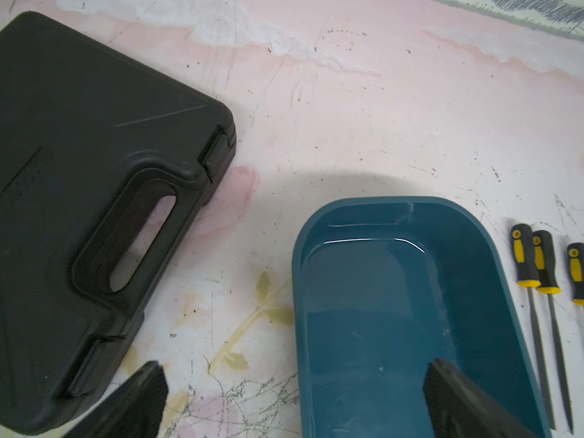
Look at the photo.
Which lies at a shorter distance from the camera: the shallow dark teal plastic tub seen at (376, 322) or point (186, 16)? Reply in plain English.
The shallow dark teal plastic tub seen at (376, 322) is closest.
Find the distance between the shallow dark teal plastic tub seen at (376, 322) and point (369, 124). Give it in centimeters. No need to be exact. Reply in plain English.
Estimated: 20 centimeters.
Which is closest to the camera between point (73, 370) and point (504, 16)? Reply in plain English.
That's point (73, 370).
Let me know the depth of point (369, 124). Give it in centimeters. No need to be exact. Reply in plain English.
Roughly 32 centimeters from the viewpoint.
Could you check which is nearer to the camera, point (414, 131) or point (292, 352)? Reply in plain English.
Point (292, 352) is nearer the lens.
Estimate the real-world distance between point (292, 352) and point (414, 131). Give it in centimeters. No need to be exact. Reply in plain English.
Best guess: 27 centimeters.
